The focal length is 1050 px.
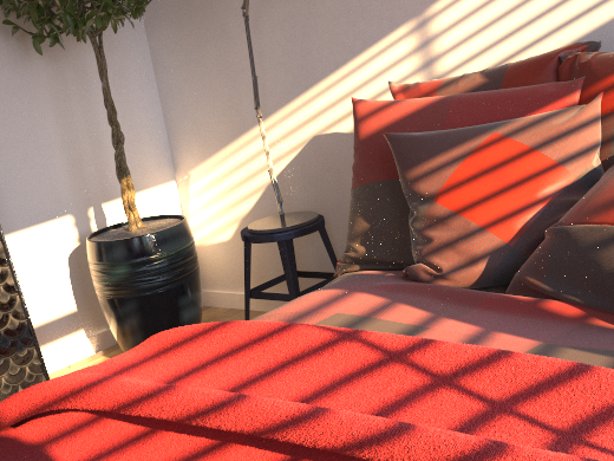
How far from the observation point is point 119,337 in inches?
166

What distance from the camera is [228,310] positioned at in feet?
15.8

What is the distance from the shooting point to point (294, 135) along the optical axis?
4294 mm

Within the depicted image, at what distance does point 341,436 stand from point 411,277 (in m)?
1.18

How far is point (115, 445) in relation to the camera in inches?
79.6

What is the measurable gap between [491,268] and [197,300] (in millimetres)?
1806

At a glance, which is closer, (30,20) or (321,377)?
(321,377)

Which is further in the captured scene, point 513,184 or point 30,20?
point 30,20

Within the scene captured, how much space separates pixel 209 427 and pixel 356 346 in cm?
36

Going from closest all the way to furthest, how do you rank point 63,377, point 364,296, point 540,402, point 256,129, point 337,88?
point 540,402 < point 63,377 < point 364,296 < point 337,88 < point 256,129

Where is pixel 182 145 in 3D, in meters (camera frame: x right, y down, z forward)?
(-0.57, -0.38, 4.77)

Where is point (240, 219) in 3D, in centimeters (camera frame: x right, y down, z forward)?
(-30, -5, 465)

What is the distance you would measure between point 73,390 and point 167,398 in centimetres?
28

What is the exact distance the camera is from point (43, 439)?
213cm

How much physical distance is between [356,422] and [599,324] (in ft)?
2.78

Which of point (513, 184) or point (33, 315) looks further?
point (33, 315)

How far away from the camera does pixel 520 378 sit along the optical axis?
1805 millimetres

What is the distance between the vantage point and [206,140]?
4.66 meters

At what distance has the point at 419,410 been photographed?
71.5 inches

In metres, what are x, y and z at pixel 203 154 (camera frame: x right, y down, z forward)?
(-0.46, -0.34, 4.69)

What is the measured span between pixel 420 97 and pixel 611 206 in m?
1.22

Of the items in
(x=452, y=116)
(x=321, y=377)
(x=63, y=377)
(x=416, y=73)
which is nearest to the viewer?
(x=321, y=377)

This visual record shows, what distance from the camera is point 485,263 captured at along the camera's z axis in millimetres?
2696
